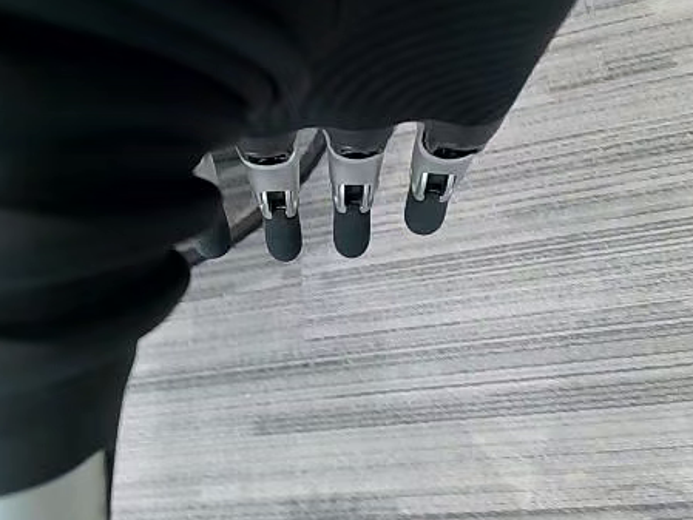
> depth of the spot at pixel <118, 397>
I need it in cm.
7.3 cm
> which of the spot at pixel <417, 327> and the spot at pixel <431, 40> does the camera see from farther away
the spot at pixel <417, 327>
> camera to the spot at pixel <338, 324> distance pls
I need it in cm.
66.2 cm
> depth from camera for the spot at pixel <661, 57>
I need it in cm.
67.6 cm
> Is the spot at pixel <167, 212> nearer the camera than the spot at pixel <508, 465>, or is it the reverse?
the spot at pixel <167, 212>
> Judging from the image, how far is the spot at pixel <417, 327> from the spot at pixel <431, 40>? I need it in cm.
57.5 cm
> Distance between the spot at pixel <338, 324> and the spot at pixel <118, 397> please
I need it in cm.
59.3 cm
